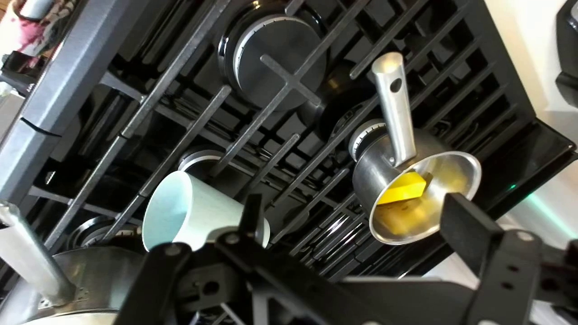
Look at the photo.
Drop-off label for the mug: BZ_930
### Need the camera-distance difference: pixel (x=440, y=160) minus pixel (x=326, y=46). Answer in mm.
113 mm

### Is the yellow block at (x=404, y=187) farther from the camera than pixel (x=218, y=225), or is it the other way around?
the yellow block at (x=404, y=187)

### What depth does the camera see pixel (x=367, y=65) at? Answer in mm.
364 mm

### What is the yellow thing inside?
A small metal pot

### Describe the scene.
A gripper is held over a black stovetop with metal grates and round burners. A pale mug and a small metal pot with a yellow object in it are on the stove, and part of a larger pot shows at the lower left.

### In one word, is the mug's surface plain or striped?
Plain

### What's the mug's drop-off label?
The mug's drop-off label is BZ_930.

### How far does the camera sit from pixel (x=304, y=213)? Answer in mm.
486 mm

